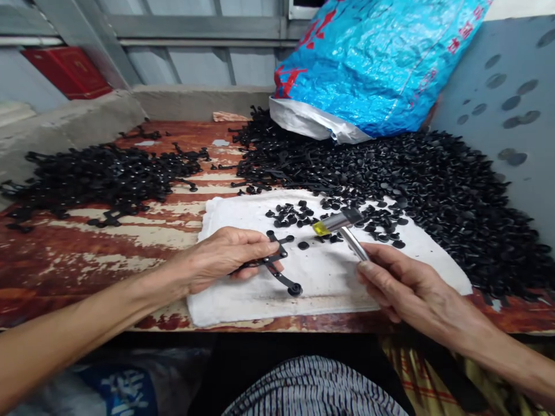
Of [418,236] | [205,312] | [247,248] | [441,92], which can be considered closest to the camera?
[247,248]

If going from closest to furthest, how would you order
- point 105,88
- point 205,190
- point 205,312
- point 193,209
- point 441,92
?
point 205,312 → point 193,209 → point 205,190 → point 441,92 → point 105,88

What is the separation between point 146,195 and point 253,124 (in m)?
0.445

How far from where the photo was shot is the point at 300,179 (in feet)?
1.247

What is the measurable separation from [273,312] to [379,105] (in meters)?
0.534

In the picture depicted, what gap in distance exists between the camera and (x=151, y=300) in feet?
0.480

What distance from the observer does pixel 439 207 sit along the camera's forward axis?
302 mm

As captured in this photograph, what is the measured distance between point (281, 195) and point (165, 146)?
0.464m

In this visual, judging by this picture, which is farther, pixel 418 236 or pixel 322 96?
pixel 322 96

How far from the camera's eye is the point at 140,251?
28.6cm

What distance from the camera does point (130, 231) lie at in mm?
315

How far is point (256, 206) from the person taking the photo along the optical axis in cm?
32.9

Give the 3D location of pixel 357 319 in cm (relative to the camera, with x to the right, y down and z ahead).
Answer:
(9.5, 17.7, 21.0)

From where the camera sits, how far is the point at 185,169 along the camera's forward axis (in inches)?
16.36

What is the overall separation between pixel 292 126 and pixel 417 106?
11.36 inches

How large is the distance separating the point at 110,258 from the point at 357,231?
38.6 cm

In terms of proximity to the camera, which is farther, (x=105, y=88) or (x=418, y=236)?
(x=105, y=88)

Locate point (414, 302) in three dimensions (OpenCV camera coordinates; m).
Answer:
(0.112, 0.103, 0.143)

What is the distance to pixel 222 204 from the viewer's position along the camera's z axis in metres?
0.336

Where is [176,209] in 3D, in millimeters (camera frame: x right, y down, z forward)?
(-193, 4, 351)

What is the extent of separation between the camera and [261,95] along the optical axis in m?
0.651

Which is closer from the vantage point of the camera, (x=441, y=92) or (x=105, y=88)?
(x=441, y=92)

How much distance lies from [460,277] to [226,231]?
0.308m
